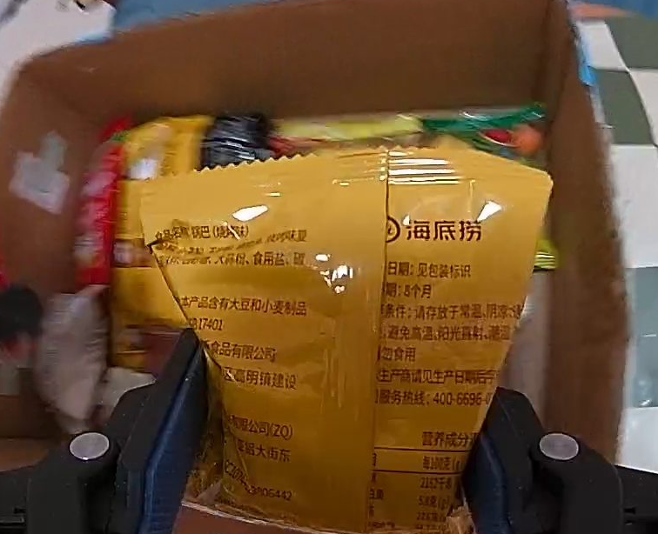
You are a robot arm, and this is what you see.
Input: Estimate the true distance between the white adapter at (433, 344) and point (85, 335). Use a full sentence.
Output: This image doesn't seem to have a white adapter in it.
Input: What is the depth value of the yellow snack bag at (360, 310)? Use a full sentence.
Output: The range from the camera to the yellow snack bag at (360, 310) is 85 millimetres.
